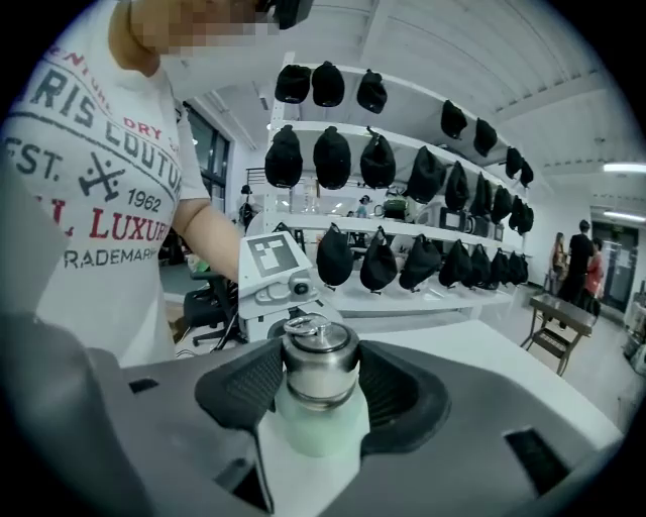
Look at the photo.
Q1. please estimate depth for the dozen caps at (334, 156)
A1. Roughly 46.9 cm.

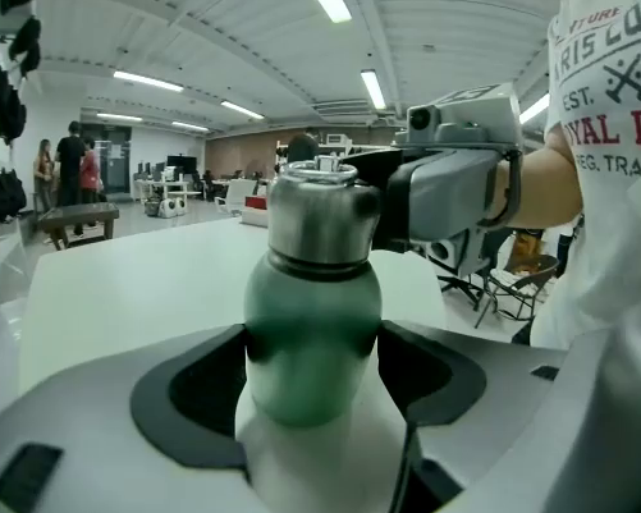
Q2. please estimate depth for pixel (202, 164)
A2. Roughly 485.0 cm.

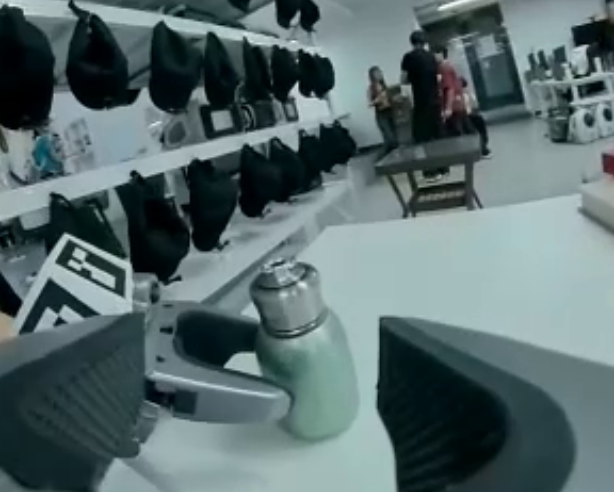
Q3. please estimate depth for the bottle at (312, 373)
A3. Roughly 24.0 cm.

